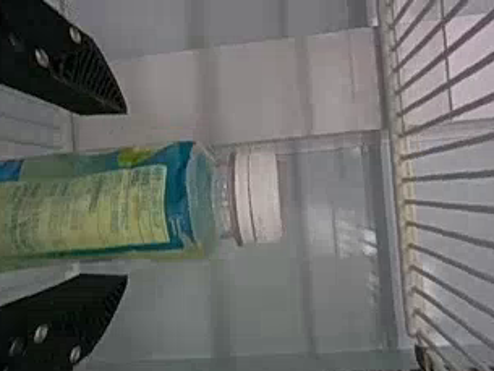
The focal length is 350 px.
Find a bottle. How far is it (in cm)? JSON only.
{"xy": [133, 201], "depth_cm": 13.5}
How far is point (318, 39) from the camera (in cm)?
28.6
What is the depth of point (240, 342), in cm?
31.9
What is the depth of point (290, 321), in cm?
31.5
